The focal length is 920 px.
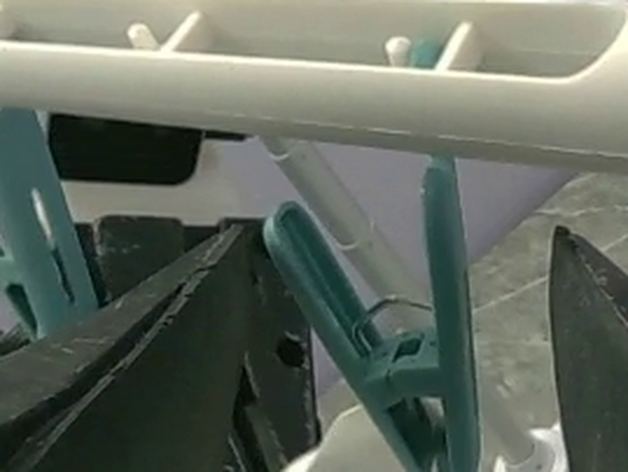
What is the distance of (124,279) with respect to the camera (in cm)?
23.1

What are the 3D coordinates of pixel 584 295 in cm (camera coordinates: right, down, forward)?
(3.4, 0.7, 11.3)

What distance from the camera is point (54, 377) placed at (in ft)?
0.30

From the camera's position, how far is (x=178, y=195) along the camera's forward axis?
10.56 inches

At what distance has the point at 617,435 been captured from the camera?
0.09 metres

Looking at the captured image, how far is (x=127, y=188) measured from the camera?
0.26 m

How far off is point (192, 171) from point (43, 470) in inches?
7.66

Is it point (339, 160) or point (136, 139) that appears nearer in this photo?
point (136, 139)

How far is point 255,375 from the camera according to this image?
8.43 inches

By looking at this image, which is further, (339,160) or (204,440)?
(339,160)

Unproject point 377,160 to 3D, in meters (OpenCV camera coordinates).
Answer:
(0.055, -0.066, 0.797)

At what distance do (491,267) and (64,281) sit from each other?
0.63 meters

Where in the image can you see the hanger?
(365, 66)

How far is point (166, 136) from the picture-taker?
26.2 cm

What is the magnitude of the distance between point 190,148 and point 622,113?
0.17m

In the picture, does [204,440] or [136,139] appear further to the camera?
[136,139]

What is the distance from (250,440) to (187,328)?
9.4cm

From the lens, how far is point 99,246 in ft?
0.77
